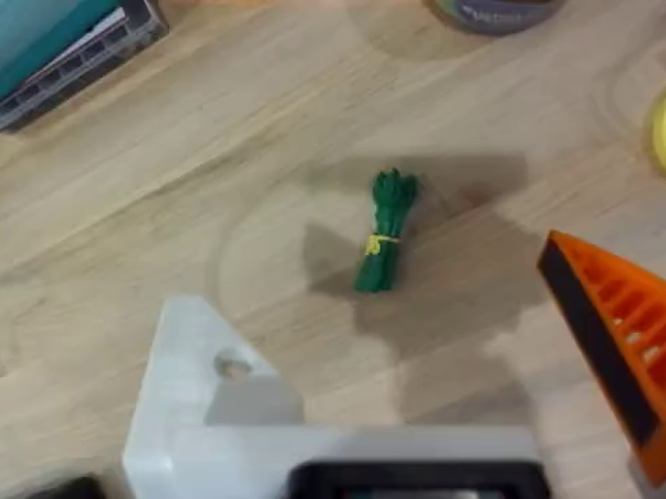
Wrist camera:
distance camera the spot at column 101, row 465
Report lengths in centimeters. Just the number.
45.2
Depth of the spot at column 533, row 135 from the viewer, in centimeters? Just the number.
42.8
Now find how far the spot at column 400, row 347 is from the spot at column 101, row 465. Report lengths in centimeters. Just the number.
29.5
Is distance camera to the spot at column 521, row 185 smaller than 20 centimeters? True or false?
False
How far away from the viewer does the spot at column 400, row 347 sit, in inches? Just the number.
16.9
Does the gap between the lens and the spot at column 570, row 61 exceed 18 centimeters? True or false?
True
